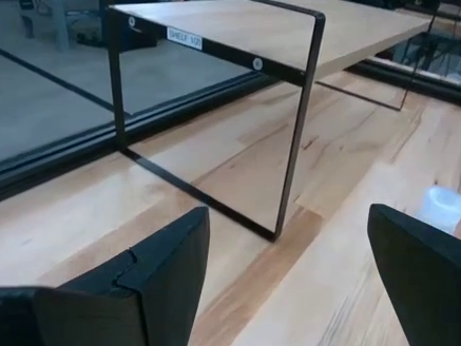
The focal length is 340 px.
<question>How far ahead of the fingertips is the small translucent bottle located at (445, 205), measured along the gripper's pointing direction?
A. 228 mm
B. 88 mm
C. 141 mm</question>
<answer>C</answer>
<question>If I wanted my jaws lined up with the small translucent bottle located at (445, 205), how far would I slide sideways?
A. right 136 mm
B. left 136 mm</question>
<answer>A</answer>
